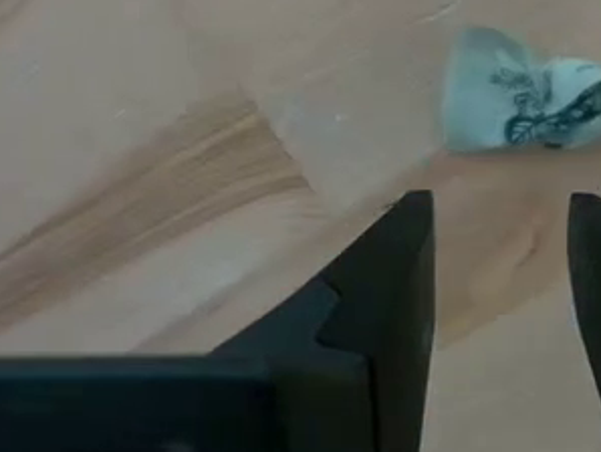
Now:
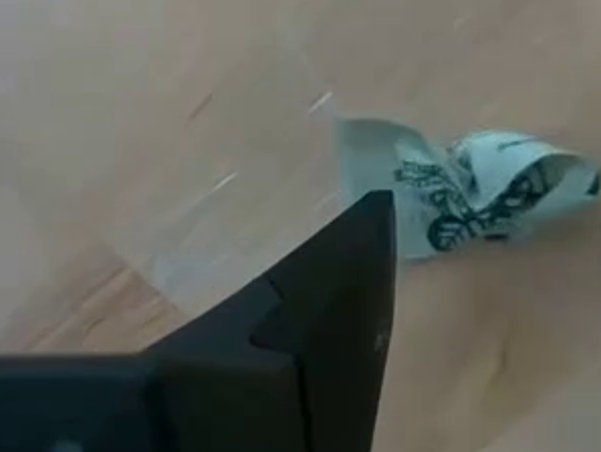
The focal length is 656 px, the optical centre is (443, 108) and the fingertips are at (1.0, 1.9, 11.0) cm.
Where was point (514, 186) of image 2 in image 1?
[581, 100]
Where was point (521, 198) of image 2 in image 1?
[583, 112]
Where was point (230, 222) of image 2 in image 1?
[351, 91]
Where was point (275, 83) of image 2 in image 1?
out of view
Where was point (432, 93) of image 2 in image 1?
[536, 17]
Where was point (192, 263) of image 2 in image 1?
[311, 119]
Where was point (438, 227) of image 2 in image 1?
[514, 123]
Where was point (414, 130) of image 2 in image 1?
[516, 42]
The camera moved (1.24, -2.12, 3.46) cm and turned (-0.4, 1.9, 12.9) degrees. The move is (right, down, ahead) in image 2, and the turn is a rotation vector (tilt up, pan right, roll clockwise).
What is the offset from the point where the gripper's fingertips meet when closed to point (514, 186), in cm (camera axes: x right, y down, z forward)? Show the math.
In image 1: (581, 100)
Lens distortion: small
Corrected for the turn = (581, 100) rotated by (0.4, -1.9, -12.9) degrees = (553, 68)
Shift in y = 68 - 186 = -118 px
Pixels from centre = 68 - 108 = -40 px
Depth = (focal length * move down - pixels from centre * move ahead) / shift = (656 * (-2.12) - (-40) * 3.46) / (-118) = (-1390.72 - (-138.4)) / (-118) = -1252.32 / (-118) = 10.6 cm
Right of the camera = (x - centre x) * depth / focal length = (514 - 443) * 10.6 / 656 = 1.1 cm
Down from the camera = (y - centre y) * depth / focal length = (186 - 108) * 10.6 / 656 = 1.3 cm
Offset = (right, down, depth) - fingertips = (1.1, 1.3, 10.6) - (1.0, 1.9, 11.0) = (0.1, -0.6, -0.4) cm
Would the fingertips close on that exact spot? yes
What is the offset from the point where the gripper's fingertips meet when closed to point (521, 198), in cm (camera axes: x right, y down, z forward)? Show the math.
In image 1: (583, 112)
Lens distortion: small
Corrected for the turn = (583, 112) rotated by (0.4, -1.9, -12.9) degrees = (557, 79)
Shift in y = 79 - 198 = -119 px
Pixels from centre = 79 - 108 = -29 px
Depth = (focal length * move down - pixels from centre * move ahead) / shift = (656 * (-2.12) - (-29) * 3.46) / (-119) = (-1390.72 - (-100.34)) / (-119) = -1290.38 / (-119) = 10.8 cm
Right of the camera = (x - centre x) * depth / focal length = (521 - 443) * 10.8 / 656 = 1.3 cm
Down from the camera = (y - centre y) * depth / focal length = (198 - 108) * 10.8 / 656 = 1.5 cm
Offset = (right, down, depth) - fingertips = (1.3, 1.5, 10.8) - (1.0, 1.9, 11.0) = (0.3, -0.4, -0.2) cm
Would the fingertips close on that exact spot? yes
